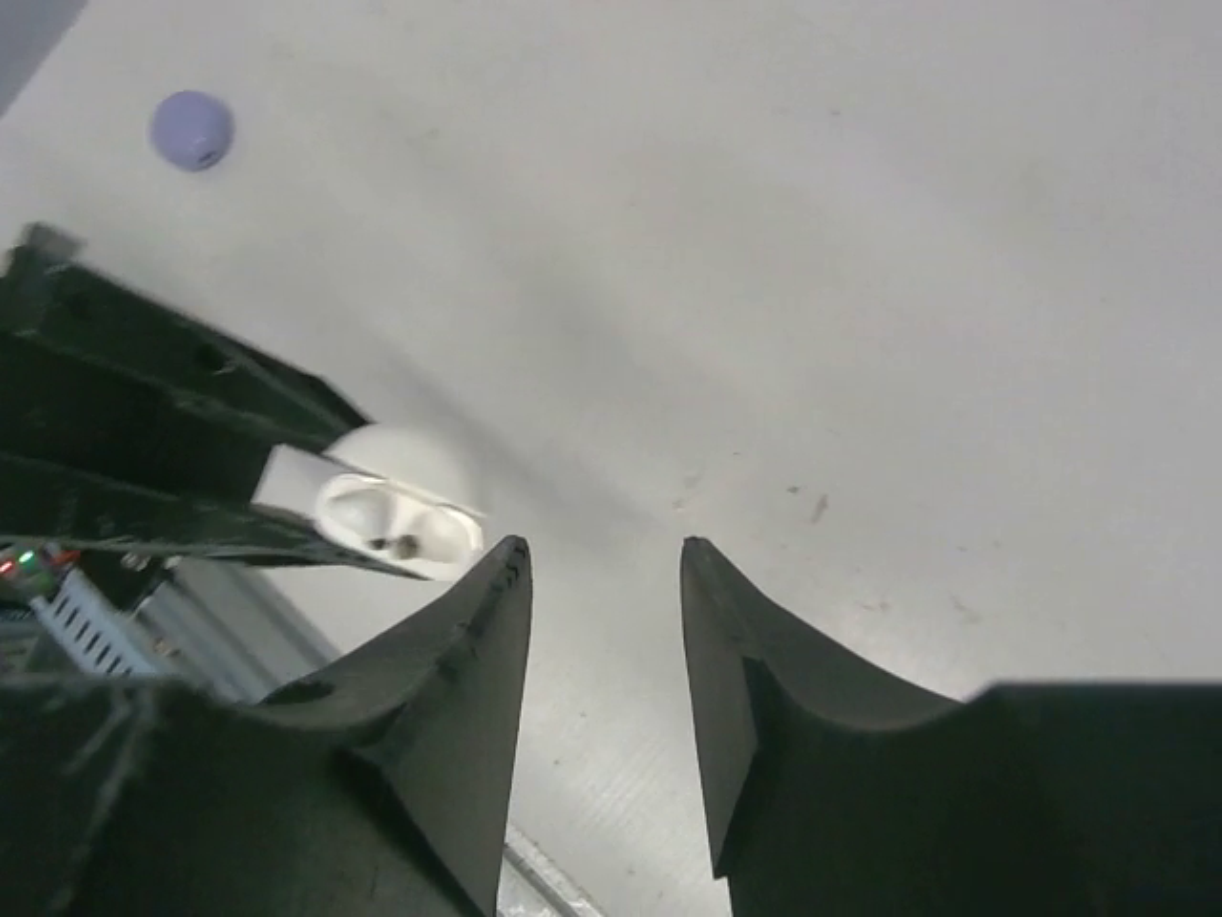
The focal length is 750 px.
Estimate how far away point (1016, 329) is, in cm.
37.4
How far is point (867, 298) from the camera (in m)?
0.390
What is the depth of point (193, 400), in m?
0.202
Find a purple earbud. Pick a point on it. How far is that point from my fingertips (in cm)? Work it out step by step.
Where the fingertips would meet: at (606, 552), depth ≈ 14.9 cm
Purple earbud: at (193, 123), depth ≈ 46.6 cm
Ahead = object depth − fingertip depth = 46.6 − 14.9 = 31.7 cm
Right of the fingertips ≈ -26.5 cm
Down from the fingertips ≈ -23.4 cm
Distance = √(ahead² + right² + down²) = √(31.7² + (-26.5)² + (-23.4)²) = 47.5 cm
